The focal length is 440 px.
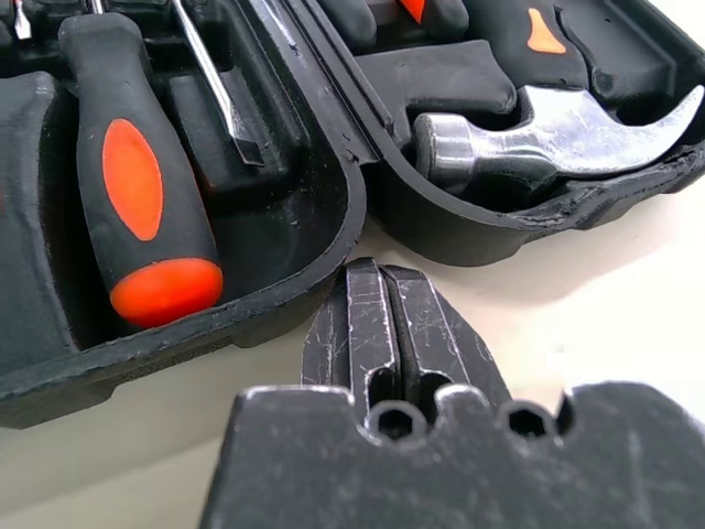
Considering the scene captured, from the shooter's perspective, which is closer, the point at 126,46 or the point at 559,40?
the point at 126,46

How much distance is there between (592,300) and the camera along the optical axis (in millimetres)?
124

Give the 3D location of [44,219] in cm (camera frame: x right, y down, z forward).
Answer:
(-6.3, -0.8, 8.9)

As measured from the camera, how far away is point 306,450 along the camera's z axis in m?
0.045

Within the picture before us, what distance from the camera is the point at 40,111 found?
102 millimetres

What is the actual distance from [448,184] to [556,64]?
59mm

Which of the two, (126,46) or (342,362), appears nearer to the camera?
(342,362)

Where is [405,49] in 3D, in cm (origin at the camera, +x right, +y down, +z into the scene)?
(1.8, -6.7, 14.0)

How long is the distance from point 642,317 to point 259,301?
0.358 ft

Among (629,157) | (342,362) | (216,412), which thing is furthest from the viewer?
(629,157)

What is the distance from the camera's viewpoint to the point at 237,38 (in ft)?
0.435

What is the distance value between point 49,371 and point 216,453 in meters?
0.040

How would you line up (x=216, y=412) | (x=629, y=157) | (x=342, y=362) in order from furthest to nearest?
(x=629, y=157) → (x=216, y=412) → (x=342, y=362)

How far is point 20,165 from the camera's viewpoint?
93 millimetres

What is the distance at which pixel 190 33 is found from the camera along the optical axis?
130 millimetres

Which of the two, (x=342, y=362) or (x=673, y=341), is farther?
(x=673, y=341)

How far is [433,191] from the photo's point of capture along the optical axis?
0.105m

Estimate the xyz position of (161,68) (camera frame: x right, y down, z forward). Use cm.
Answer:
(-6.1, -6.1, 14.1)

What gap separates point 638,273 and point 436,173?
0.072 meters

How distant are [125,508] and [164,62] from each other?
127mm

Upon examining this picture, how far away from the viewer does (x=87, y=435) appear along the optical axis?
9.4 centimetres

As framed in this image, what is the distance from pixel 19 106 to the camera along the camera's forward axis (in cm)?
10.2

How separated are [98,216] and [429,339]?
70mm
